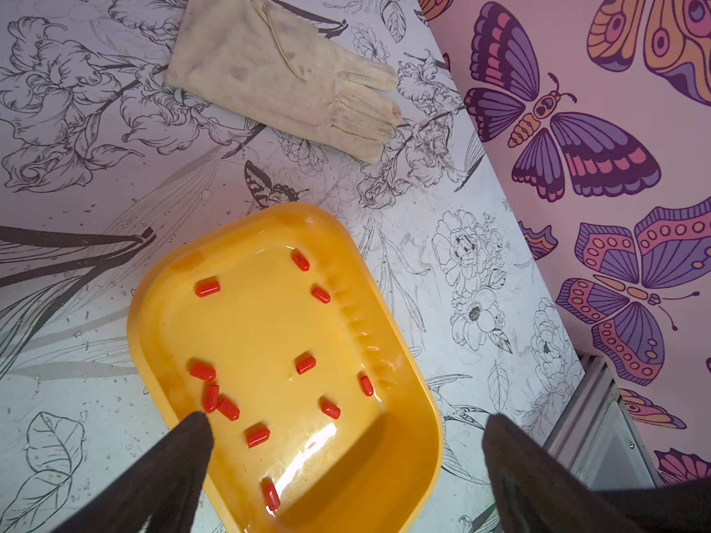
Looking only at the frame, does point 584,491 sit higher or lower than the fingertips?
lower

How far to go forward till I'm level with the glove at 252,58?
11.8 inches

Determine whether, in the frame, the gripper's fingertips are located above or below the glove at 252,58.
below

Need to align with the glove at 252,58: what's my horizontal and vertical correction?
3.9 inches to the left; 4.9 inches up

